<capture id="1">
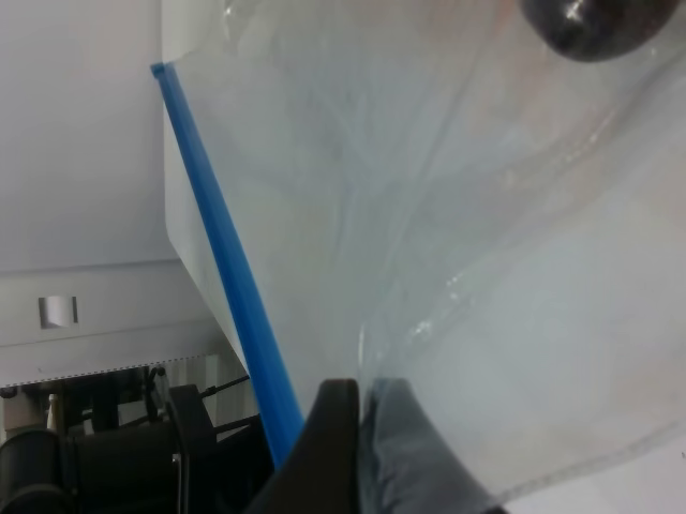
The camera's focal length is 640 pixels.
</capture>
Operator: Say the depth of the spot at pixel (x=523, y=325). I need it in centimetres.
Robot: I'd estimate 26.2 centimetres.
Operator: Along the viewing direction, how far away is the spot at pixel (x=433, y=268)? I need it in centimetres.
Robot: Depth: 31.2 centimetres.
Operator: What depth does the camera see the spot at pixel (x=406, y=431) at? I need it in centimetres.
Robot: It's about 9.5 centimetres away.
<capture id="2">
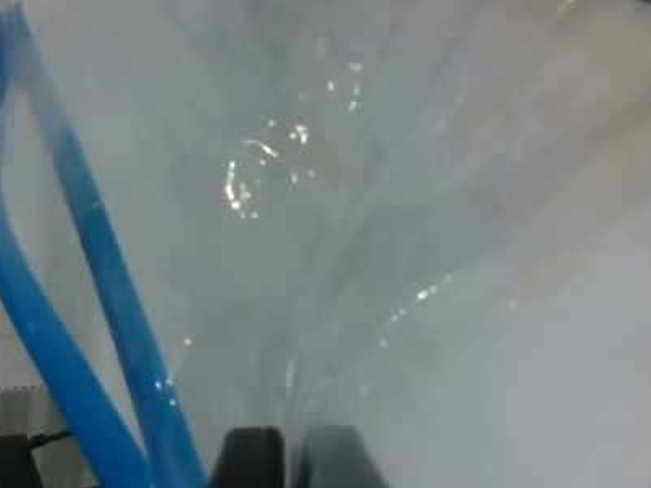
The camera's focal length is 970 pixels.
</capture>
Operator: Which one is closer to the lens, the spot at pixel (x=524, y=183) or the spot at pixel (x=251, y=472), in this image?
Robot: The spot at pixel (x=251, y=472) is nearer.
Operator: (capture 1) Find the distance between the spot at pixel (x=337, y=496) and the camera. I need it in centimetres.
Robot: I'd say 8.0 centimetres.
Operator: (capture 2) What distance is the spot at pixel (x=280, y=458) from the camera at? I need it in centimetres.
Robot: That's 10.5 centimetres.
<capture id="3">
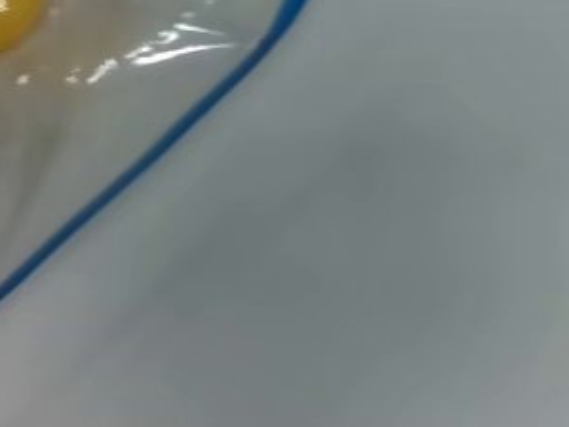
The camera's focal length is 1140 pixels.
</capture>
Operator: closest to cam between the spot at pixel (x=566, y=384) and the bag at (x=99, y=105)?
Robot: The spot at pixel (x=566, y=384), it seems.
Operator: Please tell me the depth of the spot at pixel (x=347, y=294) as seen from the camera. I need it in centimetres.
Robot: Somewhere near 44.3 centimetres.
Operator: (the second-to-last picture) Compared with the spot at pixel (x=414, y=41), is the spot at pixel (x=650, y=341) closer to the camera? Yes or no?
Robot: yes
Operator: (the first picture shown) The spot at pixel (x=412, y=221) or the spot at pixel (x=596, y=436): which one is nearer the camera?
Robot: It's the spot at pixel (x=596, y=436).
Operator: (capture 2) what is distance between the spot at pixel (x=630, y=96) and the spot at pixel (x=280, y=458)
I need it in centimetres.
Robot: That's roughly 18.2 centimetres.
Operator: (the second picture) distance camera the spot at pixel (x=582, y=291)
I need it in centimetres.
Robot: Estimated at 26.2 centimetres.
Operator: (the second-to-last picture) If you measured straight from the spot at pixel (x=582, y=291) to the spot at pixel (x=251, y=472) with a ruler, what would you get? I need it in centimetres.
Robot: I'd say 17.7 centimetres.
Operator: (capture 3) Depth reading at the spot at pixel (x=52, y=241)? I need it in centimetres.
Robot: Roughly 46.8 centimetres.
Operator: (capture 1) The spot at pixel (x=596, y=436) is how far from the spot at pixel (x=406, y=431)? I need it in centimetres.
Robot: The distance is about 16.1 centimetres.
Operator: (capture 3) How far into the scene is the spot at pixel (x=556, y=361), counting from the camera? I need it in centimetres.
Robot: The camera is 41.9 centimetres from the spot at pixel (x=556, y=361).
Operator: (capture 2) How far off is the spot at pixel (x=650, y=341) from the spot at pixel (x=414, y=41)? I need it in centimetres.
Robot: About 12.8 centimetres apart.
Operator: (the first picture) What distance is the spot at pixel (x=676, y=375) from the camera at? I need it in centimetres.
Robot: Depth: 20.7 centimetres.
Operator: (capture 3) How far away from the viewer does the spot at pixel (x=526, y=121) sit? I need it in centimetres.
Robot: Roughly 49.3 centimetres.
